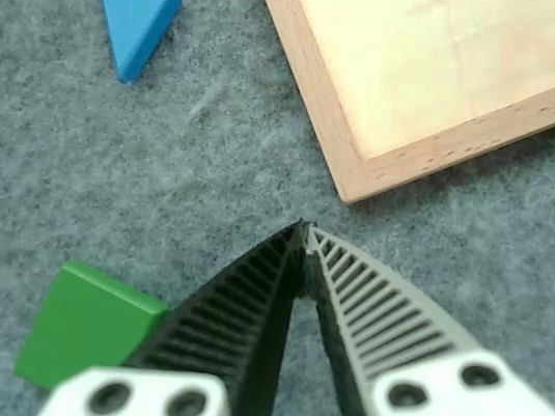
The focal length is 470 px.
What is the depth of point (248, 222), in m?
0.142
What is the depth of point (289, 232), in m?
0.124
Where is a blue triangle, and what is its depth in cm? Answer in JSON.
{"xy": [131, 10], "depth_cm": 15.0}
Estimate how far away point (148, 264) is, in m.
0.145
